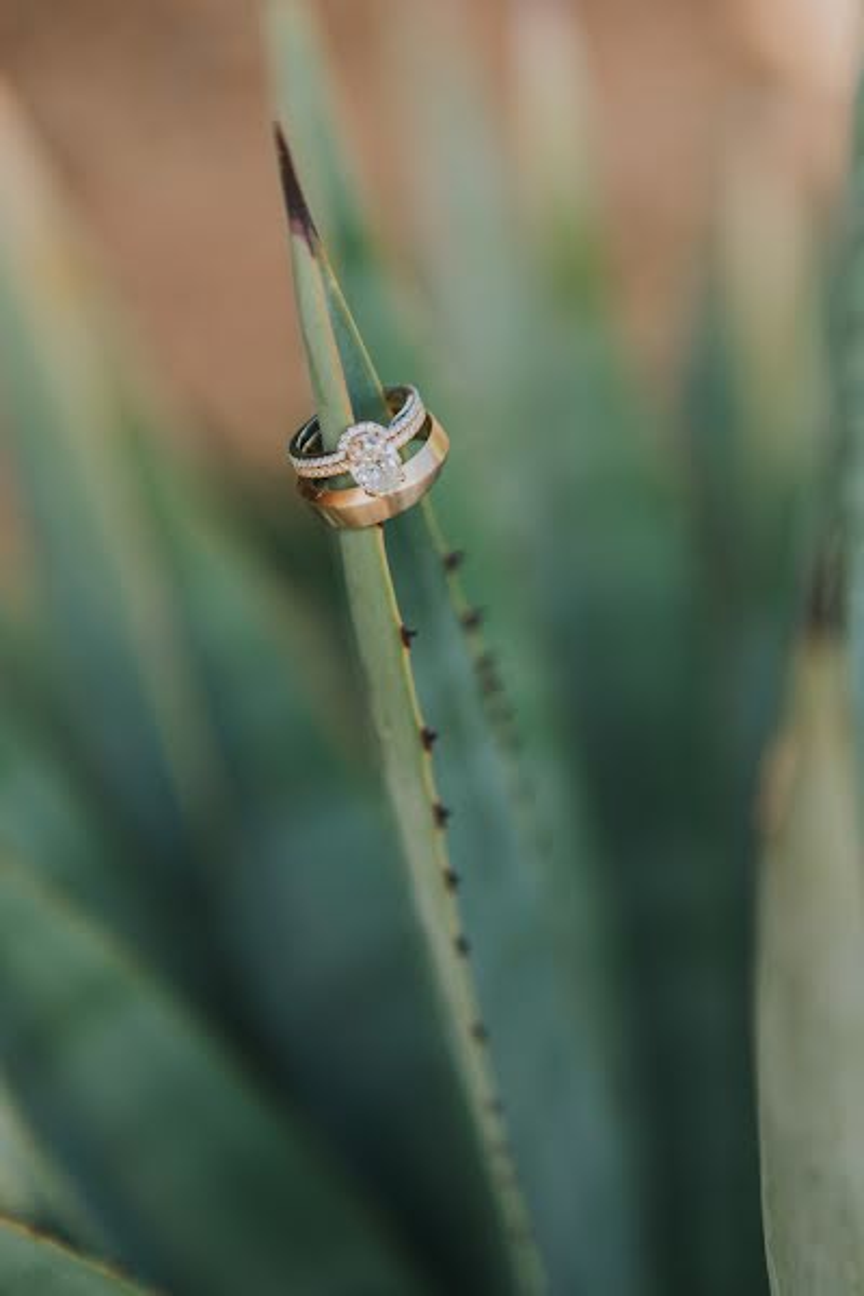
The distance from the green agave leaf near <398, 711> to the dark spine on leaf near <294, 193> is 3 inches.
